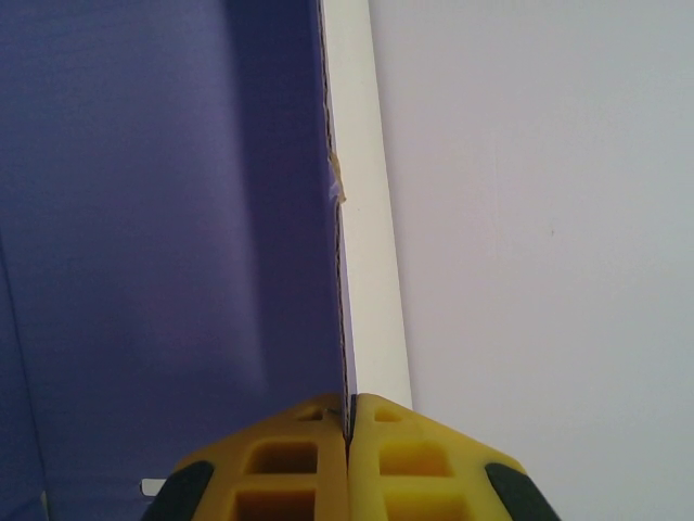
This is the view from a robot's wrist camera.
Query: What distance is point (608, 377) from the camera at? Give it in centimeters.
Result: 47.1 centimeters.
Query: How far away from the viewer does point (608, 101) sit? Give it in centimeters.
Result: 40.4 centimeters.
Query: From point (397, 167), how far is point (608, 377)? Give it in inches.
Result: 13.2 inches.
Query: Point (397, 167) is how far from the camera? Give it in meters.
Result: 0.496 meters.
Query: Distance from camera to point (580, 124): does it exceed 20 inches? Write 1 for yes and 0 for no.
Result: 0
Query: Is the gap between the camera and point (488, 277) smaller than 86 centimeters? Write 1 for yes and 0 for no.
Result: 1
